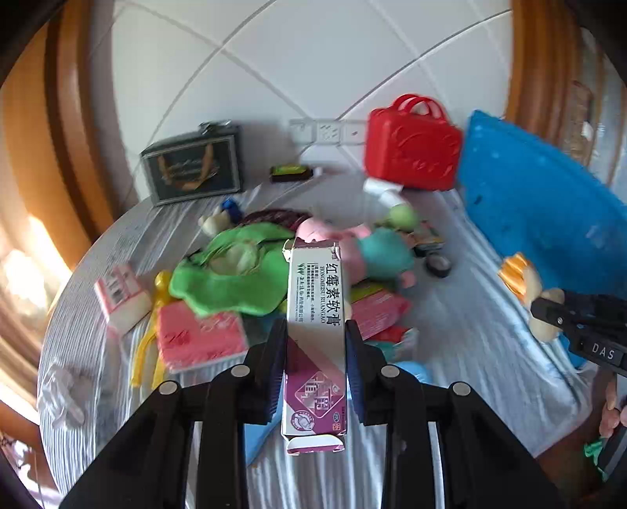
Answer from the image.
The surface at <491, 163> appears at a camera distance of 15.1 in.
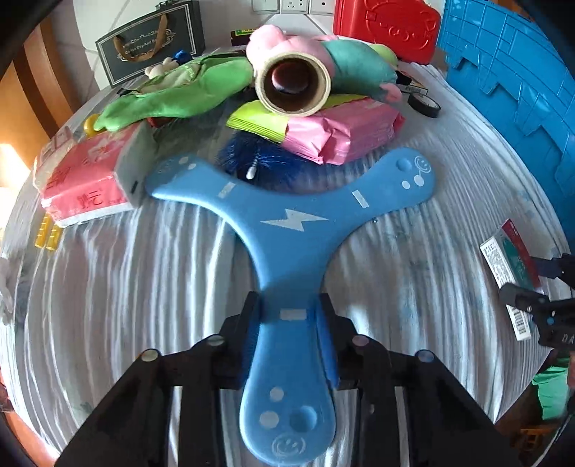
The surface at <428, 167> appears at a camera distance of 6.6 in.
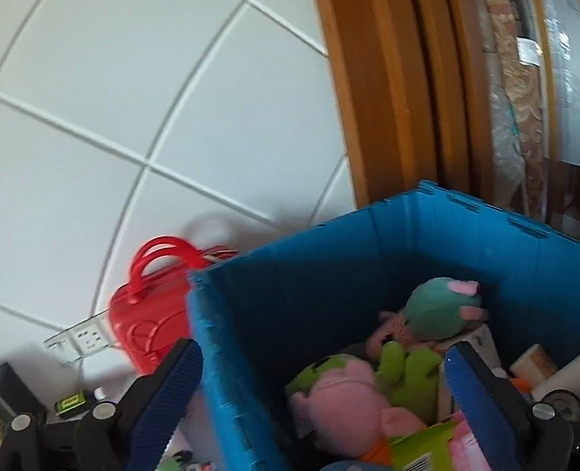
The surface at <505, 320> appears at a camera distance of 15.3 in.
